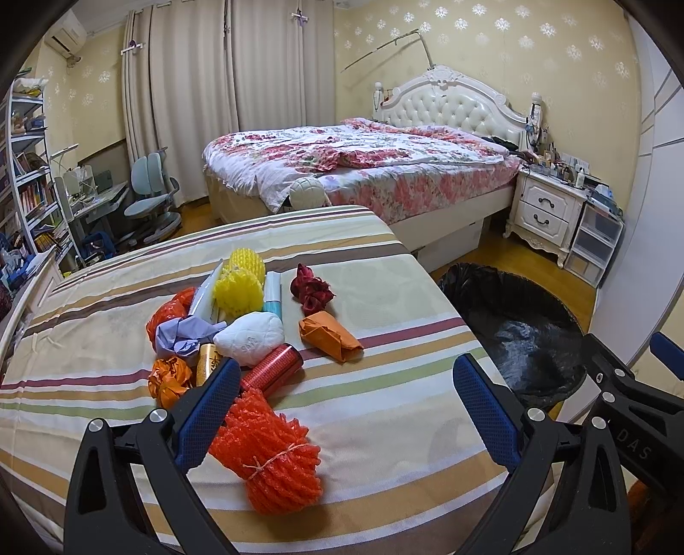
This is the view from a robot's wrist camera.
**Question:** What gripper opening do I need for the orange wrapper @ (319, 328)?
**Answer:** ~3 centimetres

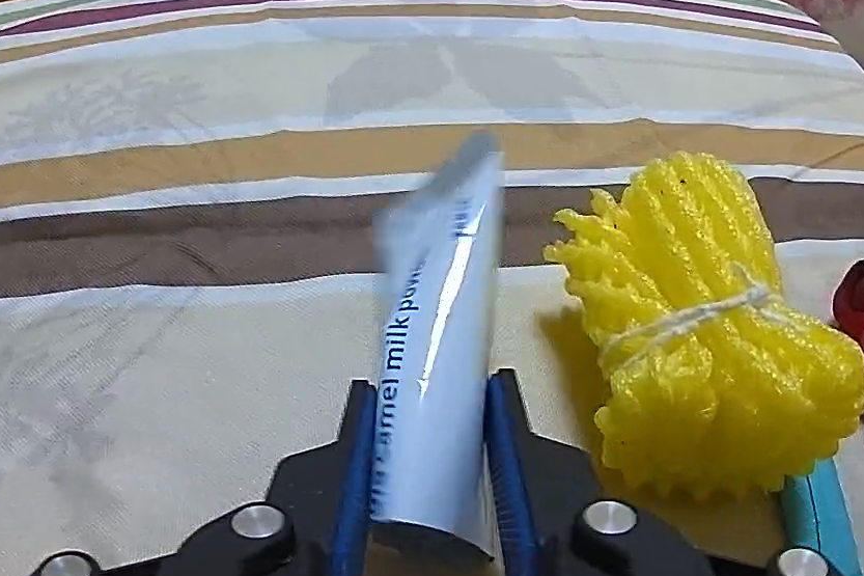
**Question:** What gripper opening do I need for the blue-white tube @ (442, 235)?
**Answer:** ~2 centimetres

